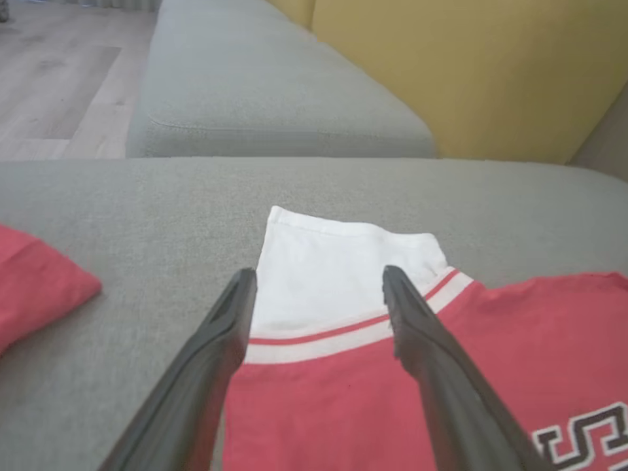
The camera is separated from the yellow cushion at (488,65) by 21.6 in.
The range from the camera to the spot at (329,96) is 23.1 in.
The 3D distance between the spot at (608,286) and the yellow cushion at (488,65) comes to 18.0 in.
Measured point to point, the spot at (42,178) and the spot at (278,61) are 21.3 in apart.
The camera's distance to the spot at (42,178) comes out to 10.3 in.
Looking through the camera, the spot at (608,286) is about 10.1 in away.
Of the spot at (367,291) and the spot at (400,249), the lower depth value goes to the spot at (367,291).
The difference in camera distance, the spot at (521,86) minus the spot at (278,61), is -5.4 in.
